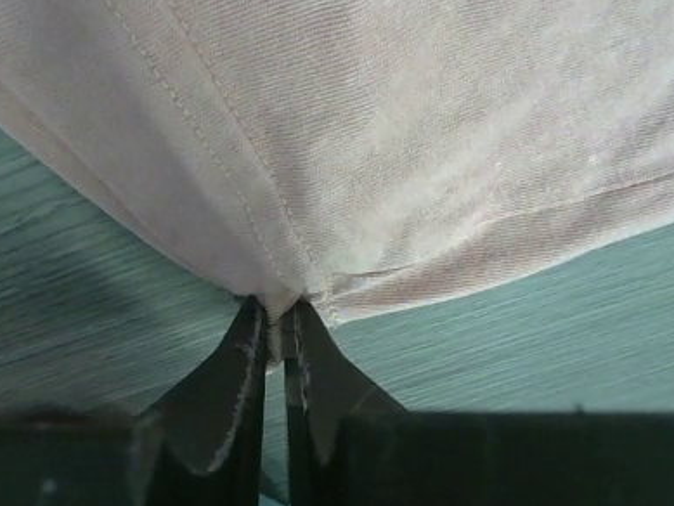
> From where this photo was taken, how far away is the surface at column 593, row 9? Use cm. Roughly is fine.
10
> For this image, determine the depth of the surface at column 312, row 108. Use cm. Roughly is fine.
11
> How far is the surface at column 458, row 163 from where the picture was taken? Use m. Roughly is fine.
0.12
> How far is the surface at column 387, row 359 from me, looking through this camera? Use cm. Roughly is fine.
18
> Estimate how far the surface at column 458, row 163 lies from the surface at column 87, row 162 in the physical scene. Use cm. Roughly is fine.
6
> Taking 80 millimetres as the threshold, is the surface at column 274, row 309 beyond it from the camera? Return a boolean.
True
